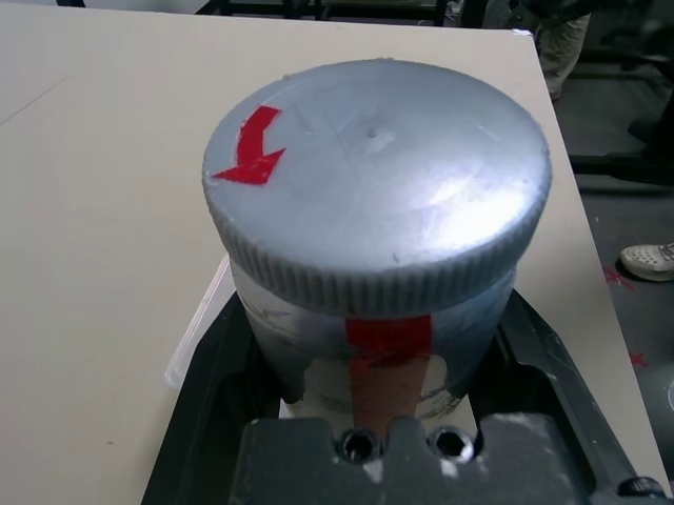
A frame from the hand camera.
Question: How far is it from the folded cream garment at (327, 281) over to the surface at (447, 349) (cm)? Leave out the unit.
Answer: No folded cream garment in this image

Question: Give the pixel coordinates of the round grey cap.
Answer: (379, 201)

